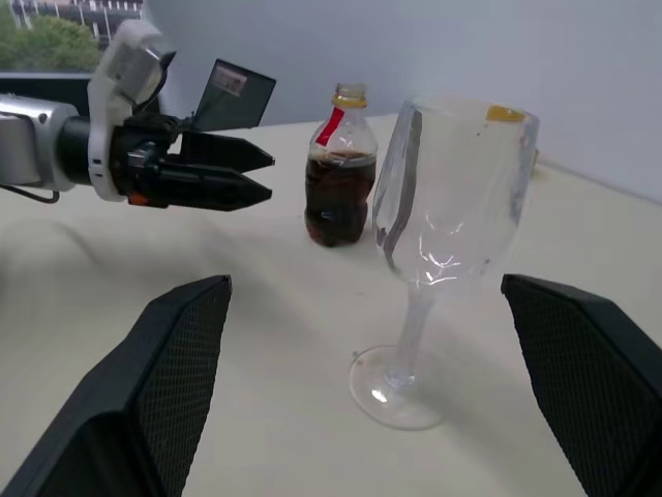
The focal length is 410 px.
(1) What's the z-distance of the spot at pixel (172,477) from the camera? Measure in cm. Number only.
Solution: 6.7
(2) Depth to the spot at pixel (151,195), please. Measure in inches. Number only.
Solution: 11.0
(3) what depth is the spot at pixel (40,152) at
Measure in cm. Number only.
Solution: 28.7
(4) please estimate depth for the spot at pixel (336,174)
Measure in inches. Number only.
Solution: 14.8
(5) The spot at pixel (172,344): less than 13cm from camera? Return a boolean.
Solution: true
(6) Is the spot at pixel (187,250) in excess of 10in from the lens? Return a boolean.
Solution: true
